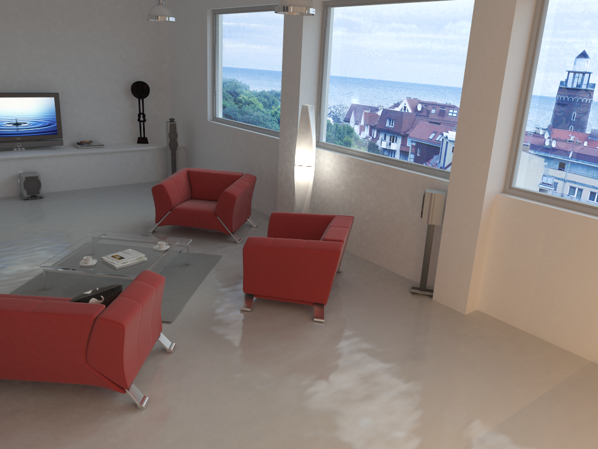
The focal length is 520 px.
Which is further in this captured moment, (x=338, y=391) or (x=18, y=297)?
(x=18, y=297)

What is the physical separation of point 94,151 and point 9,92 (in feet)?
5.08

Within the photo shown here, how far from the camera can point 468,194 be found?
4.85 m

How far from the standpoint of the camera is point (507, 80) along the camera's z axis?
4449 mm

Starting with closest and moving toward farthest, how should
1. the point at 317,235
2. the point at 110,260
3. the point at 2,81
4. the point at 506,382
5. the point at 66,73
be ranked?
the point at 506,382 → the point at 110,260 → the point at 317,235 → the point at 2,81 → the point at 66,73

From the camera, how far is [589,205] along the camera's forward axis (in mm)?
4311

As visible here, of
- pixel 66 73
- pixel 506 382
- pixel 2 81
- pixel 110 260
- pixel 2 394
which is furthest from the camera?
pixel 66 73

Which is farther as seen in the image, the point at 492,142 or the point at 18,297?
the point at 492,142

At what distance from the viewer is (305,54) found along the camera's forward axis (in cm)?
647

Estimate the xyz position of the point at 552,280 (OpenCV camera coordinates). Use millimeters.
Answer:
(2224, 489, 4539)

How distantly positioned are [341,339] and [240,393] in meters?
1.14

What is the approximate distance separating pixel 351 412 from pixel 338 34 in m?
4.56

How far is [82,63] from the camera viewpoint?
8904 mm

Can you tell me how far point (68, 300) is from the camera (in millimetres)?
4098

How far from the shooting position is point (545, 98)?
14.7ft

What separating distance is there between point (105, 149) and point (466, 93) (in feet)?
21.2

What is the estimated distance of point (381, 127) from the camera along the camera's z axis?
6.03 metres

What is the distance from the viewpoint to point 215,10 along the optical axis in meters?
8.45

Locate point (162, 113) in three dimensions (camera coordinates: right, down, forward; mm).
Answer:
(-2638, -2141, 10018)

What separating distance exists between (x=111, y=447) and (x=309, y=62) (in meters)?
4.98

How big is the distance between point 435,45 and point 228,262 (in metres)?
3.27

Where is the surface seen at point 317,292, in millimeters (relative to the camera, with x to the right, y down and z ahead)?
(171, 629, 4827)

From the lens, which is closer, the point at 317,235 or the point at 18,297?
the point at 18,297
